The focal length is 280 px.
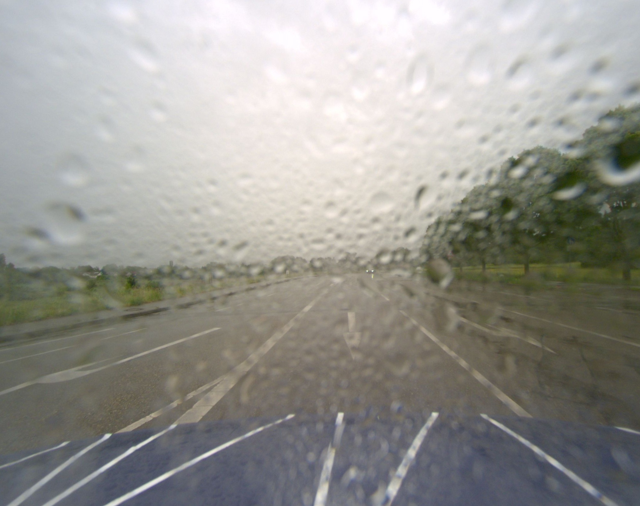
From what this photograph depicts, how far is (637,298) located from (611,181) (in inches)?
278

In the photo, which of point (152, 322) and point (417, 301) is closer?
point (152, 322)

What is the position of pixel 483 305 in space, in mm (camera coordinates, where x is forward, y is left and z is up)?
(10015, -6237, -2002)

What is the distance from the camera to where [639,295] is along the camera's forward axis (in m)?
11.6

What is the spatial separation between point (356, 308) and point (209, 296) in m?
11.4

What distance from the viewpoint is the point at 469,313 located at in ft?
28.1

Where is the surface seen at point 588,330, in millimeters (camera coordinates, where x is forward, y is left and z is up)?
(6007, -6368, -1830)

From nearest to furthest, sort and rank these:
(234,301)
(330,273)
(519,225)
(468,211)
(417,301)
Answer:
(417,301), (234,301), (519,225), (468,211), (330,273)

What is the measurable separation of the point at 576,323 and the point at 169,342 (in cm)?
1042

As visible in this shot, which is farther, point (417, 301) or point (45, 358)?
point (417, 301)

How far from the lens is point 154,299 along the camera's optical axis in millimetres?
16261

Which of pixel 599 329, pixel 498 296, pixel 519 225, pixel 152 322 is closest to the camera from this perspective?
pixel 599 329

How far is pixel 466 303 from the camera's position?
1078 centimetres

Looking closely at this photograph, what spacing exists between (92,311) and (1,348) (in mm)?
4487

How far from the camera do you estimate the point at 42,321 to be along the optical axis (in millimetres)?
10814

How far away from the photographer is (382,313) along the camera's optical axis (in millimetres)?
9478

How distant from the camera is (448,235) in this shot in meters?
36.4

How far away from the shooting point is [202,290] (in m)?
21.4

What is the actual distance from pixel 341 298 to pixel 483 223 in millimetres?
20806

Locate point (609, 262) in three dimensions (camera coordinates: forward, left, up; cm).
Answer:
(4704, -5309, -177)

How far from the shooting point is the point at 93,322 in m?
12.8

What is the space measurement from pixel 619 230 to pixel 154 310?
27.3m

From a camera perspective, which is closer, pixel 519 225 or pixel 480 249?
pixel 519 225
